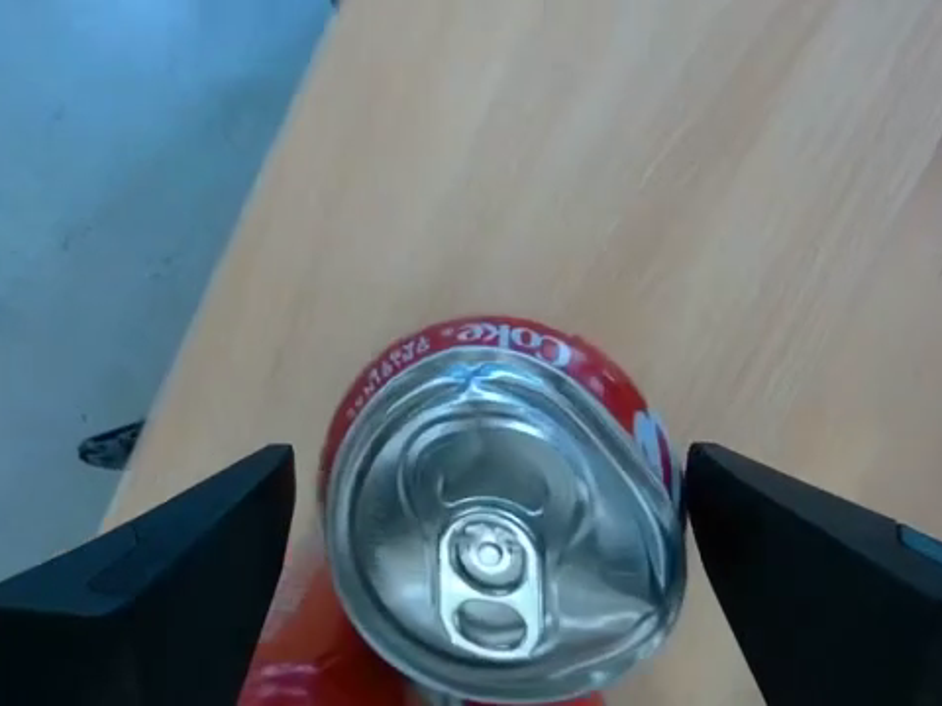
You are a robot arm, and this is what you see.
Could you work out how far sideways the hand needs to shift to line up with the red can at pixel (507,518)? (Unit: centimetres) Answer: Approximately 0.3 centimetres right.
